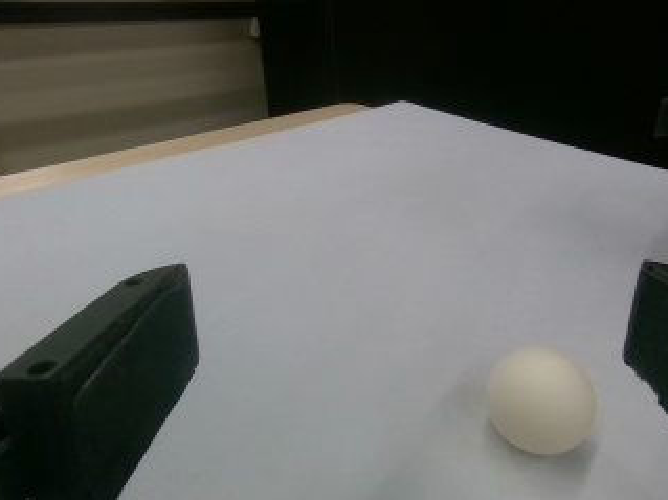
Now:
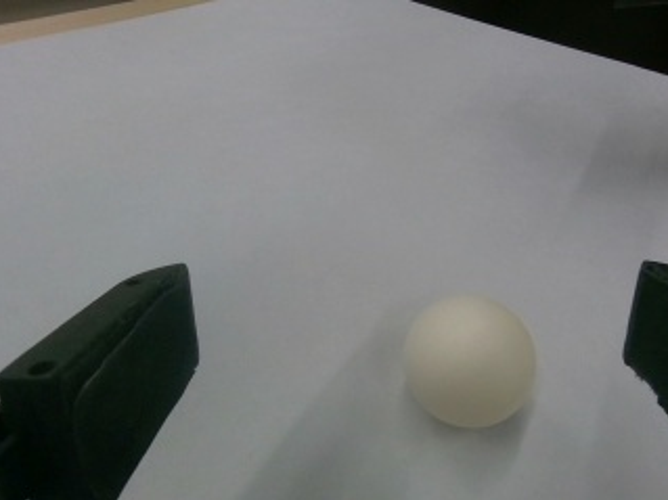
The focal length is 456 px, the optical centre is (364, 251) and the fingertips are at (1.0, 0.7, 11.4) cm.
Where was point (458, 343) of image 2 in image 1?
[532, 379]
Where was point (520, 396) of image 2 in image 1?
[584, 431]
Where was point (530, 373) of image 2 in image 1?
[592, 413]
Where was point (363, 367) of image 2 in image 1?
[451, 406]
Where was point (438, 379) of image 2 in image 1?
[517, 409]
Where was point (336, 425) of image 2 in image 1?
[429, 449]
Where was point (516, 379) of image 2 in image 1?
[580, 415]
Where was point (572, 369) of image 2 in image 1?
[630, 421]
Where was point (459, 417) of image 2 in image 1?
[533, 443]
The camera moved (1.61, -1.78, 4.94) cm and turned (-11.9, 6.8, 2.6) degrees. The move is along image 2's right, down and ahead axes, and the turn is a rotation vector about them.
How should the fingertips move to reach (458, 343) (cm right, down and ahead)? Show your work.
Same point in image 1: (532, 379)
Lens distortion: small
Corrected for the turn = (532, 379) rotated by (11.9, -6.8, -2.6) degrees = (471, 272)
Shift in y = 272 - 343 = -71 px
Pixels from centre = 272 - 251 = 21 px
Depth = (focal length * move down - pixels from centre * move ahead) / shift = (456 * (-1.78) - 21 * 4.94) / (-71) = (-811.68 - 103.74) / (-71) = -915.42 / (-71) = 12.9 cm
Right of the camera = (x - centre x) * depth / focal length = (458 - 364) * 12.9 / 456 = 2.7 cm
Down from the camera = (y - centre y) * depth / focal length = (343 - 251) * 12.9 / 456 = 2.6 cm
From the fingertips = (right, down, depth) - fingertips = (2.7, 2.6, 12.9) - (1.0, 0.7, 11.4) = (1.7, 1.9, 1.5) cm
Between the fingers? no
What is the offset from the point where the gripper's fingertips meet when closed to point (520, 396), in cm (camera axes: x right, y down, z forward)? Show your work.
Same point in image 1: (584, 431)
Lens distortion: small
Corrected for the turn = (584, 431) rotated by (11.9, -6.8, -2.6) degrees = (516, 315)
Shift in y = 315 - 396 = -81 px
Pixels from centre = 315 - 251 = 64 px
Depth = (focal length * move down - pixels from centre * move ahead) / shift = (456 * (-1.78) - 64 * 4.94) / (-81) = (-811.68 - 316.16) / (-81) = -1127.84 / (-81) = 13.9 cm
Right of the camera = (x - centre x) * depth / focal length = (520 - 364) * 13.9 / 456 = 4.8 cm
Down from the camera = (y - centre y) * depth / focal length = (396 - 251) * 13.9 / 456 = 4.4 cm
From the fingertips = (right, down, depth) - fingertips = (4.8, 4.4, 13.9) - (1.0, 0.7, 11.4) = (3.8, 3.7, 2.5) cm
Between the fingers? no
